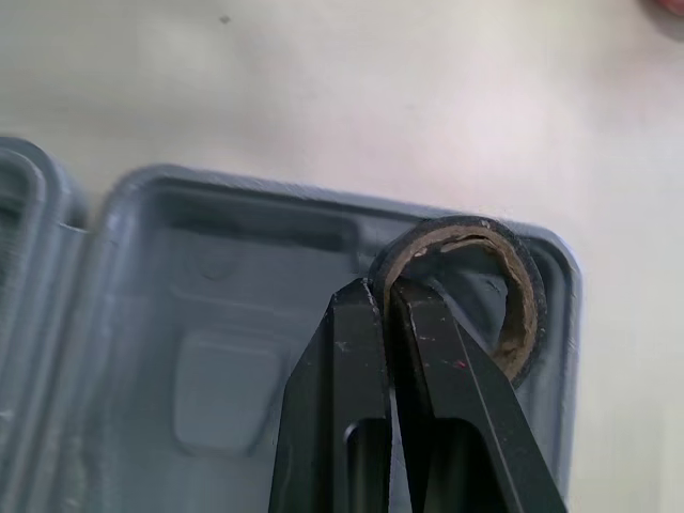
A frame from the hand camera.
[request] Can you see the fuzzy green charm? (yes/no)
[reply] No
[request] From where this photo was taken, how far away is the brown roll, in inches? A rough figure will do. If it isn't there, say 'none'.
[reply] 4 in
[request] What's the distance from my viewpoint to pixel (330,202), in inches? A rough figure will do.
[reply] 4 in
